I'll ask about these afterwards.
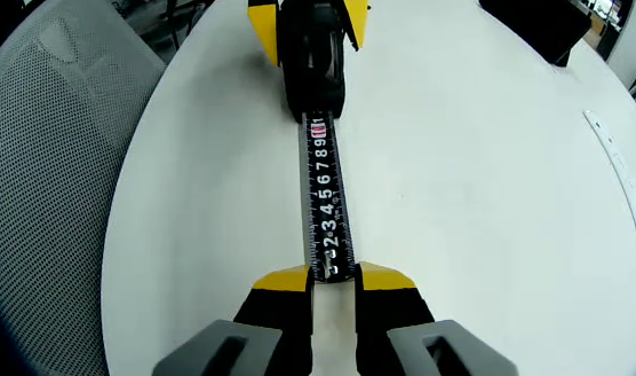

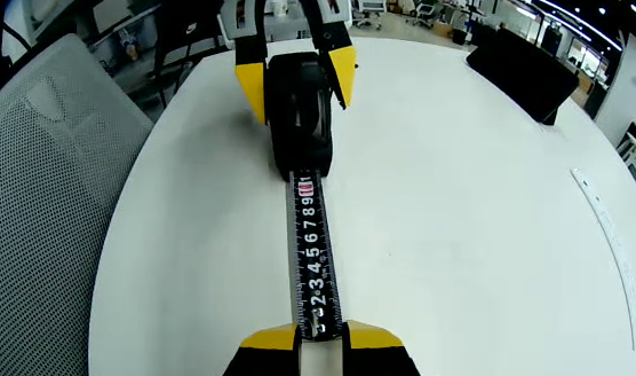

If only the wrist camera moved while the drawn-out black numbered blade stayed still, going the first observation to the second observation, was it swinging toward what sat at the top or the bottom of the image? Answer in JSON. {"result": "the top"}
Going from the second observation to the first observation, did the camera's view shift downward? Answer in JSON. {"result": "yes"}
